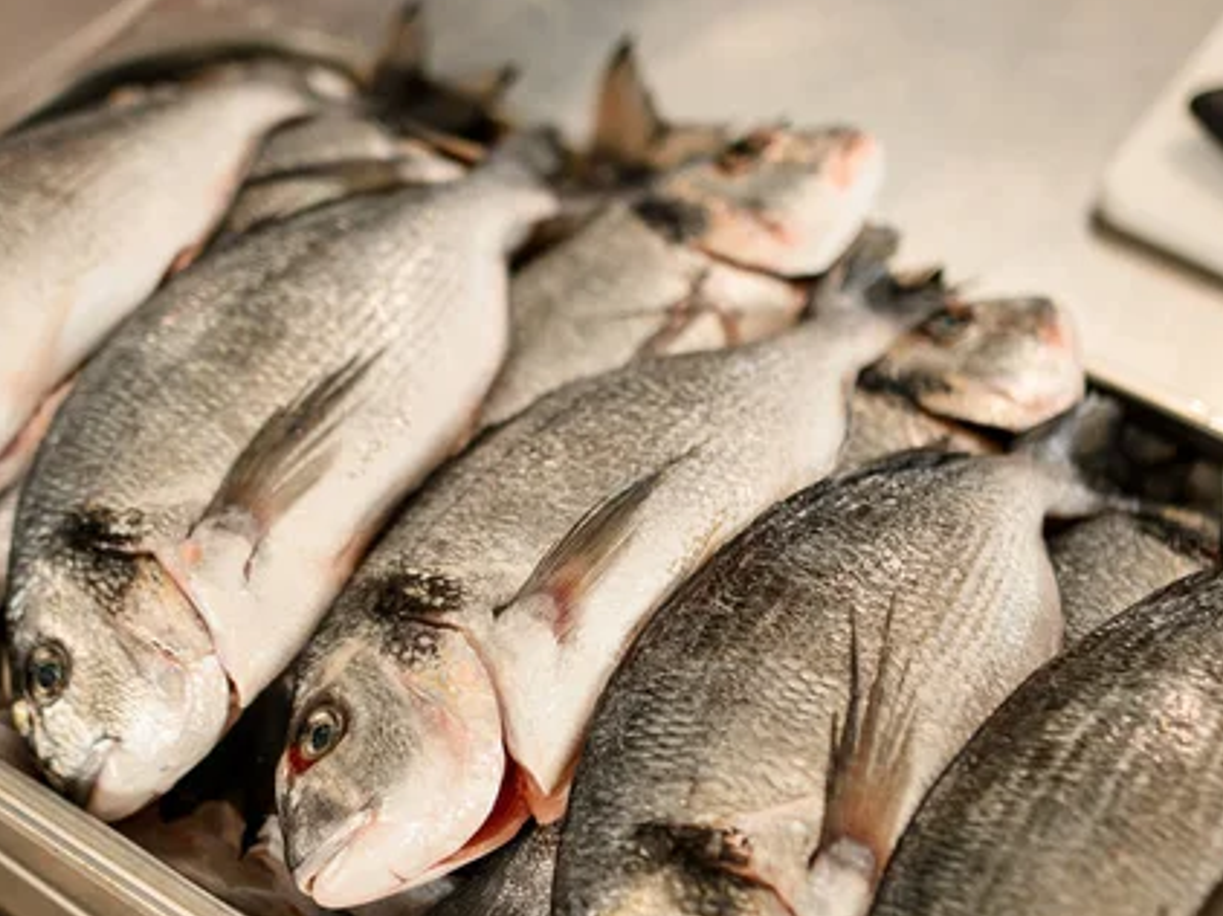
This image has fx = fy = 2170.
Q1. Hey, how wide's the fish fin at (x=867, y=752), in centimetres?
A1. 2.1 centimetres

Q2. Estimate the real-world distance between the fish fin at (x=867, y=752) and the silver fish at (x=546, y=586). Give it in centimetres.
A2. 11.4 centimetres

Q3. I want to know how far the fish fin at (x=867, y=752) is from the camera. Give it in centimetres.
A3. 60.7 centimetres

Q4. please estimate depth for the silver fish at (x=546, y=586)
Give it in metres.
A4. 0.660 metres

